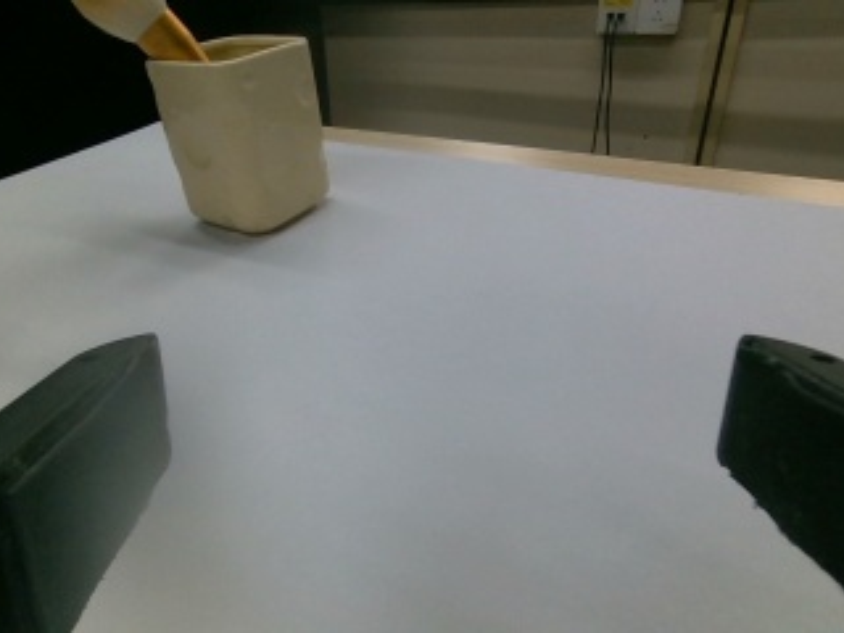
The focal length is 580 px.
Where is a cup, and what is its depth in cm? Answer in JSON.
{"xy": [236, 101], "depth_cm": 32.4}
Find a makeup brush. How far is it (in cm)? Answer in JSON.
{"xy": [135, 27], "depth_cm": 32.9}
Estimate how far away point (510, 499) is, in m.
0.189
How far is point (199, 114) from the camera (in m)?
0.335
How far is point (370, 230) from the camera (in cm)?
37.0
